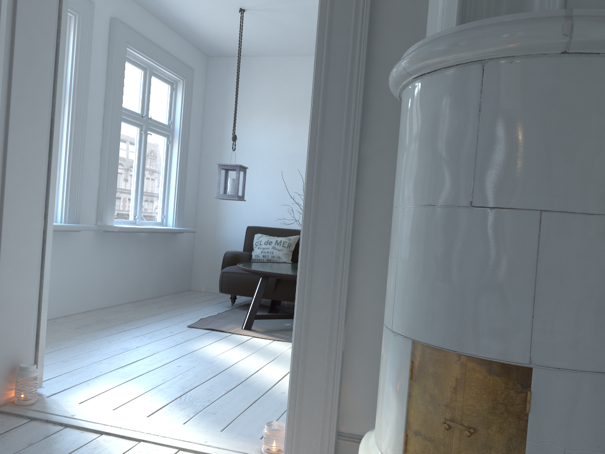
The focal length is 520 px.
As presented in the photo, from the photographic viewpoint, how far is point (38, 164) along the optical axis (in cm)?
233

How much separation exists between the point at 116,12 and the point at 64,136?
4.30 feet

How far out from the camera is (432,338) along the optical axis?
3.88 feet

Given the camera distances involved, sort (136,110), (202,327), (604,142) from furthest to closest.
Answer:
(136,110)
(202,327)
(604,142)

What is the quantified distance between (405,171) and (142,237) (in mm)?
4340

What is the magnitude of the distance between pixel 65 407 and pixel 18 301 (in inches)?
19.9

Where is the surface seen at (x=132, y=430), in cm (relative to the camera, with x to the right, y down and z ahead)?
(-68, 77, 209)

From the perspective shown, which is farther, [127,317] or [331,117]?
[127,317]

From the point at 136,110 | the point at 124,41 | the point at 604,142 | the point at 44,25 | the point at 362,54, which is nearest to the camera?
the point at 604,142

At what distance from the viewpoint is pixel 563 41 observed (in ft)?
3.34

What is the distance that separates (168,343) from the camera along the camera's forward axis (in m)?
3.60

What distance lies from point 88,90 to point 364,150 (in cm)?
321

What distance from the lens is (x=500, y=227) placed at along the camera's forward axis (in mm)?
1089

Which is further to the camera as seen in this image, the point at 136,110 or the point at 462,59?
the point at 136,110

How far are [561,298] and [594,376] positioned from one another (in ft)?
0.55

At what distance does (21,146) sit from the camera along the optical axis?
224cm

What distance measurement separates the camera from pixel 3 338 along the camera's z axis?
223 cm

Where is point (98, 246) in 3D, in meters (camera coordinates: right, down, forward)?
(-1.79, 0.09, 4.59)

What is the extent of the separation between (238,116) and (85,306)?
285 cm

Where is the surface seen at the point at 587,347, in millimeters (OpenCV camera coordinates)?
(567, 221, 1041)

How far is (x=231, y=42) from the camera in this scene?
5.73 metres

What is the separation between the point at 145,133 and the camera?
5192 millimetres

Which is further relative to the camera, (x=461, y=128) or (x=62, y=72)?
(x=62, y=72)
